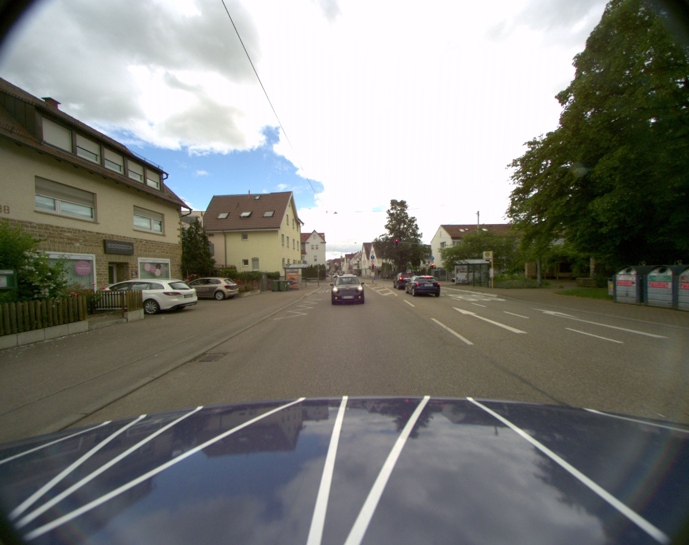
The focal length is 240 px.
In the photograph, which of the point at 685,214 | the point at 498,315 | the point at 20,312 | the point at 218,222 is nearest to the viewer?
the point at 20,312

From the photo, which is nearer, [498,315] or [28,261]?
[28,261]

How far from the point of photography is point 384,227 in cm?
5288

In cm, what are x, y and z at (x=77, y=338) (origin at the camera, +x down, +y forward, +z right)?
(174, 668, -741)

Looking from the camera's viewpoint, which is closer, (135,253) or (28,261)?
(28,261)

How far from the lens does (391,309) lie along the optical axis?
1181 cm

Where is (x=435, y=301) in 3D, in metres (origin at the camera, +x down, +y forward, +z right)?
(1.67, 15.18, 5.65)

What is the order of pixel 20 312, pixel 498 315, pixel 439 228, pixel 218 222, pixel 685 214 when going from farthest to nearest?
pixel 439 228
pixel 218 222
pixel 685 214
pixel 498 315
pixel 20 312

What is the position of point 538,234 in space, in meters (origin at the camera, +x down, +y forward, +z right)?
(-3.19, 19.00, 15.14)

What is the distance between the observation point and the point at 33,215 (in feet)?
32.0

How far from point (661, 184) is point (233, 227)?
32.1 meters

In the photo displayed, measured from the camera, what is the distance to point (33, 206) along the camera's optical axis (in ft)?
32.0

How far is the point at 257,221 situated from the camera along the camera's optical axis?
28.5 metres

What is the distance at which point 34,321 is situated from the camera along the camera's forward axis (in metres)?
5.85

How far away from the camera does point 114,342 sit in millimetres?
6494

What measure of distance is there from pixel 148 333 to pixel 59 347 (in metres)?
1.78

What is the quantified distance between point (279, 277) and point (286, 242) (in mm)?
5295

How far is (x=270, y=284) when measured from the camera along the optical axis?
24.5 m

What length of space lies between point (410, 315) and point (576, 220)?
1266 cm

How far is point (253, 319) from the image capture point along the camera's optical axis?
9.58 meters

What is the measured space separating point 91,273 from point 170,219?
6614 mm

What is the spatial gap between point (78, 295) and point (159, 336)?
4.22 metres

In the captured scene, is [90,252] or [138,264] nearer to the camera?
[90,252]
